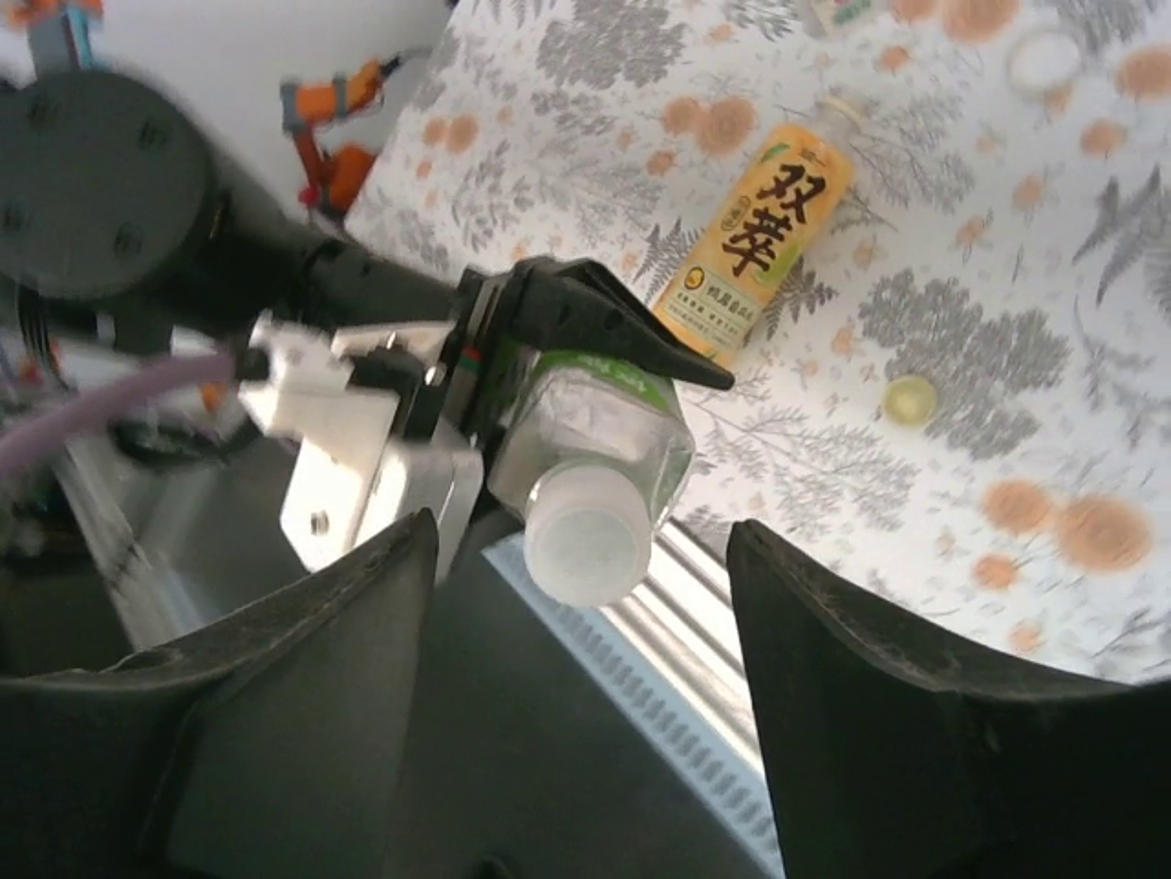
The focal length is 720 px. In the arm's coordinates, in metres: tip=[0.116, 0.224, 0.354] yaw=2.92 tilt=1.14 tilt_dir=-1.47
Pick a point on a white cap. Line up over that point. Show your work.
White cap: pixel (588, 522)
Where the gripper would land: (913, 550)
Error right in the image ≈ -0.028 m
Error up in the image ≈ 0.004 m
Image right, in the arm's axes = (cos(yaw), sin(yaw)) = (cos(2.92), sin(2.92)) = (-0.976, 0.220)
Image up, in the arm's axes = (-sin(yaw), cos(yaw)) = (-0.220, -0.976)
Move = error right × image right + error up × image up = -0.028 × (-0.976, 0.220) + 0.004 × (-0.220, -0.976) = (0.026, -0.010) m
Target = tip + move = (0.116, 0.224) + (0.026, -0.010) = (0.142, 0.214) m
Distance to move = √(0.026² + (-0.010)²) = 0.028 m
Lined up before moving (within 0.02 m)? 0.028 ≥ 0.02, so no
